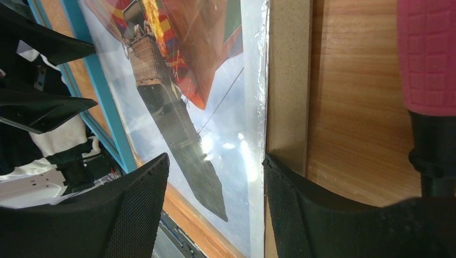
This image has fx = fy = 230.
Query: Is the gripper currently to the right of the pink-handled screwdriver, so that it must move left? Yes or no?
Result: No.
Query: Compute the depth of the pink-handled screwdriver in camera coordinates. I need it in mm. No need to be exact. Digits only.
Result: 52
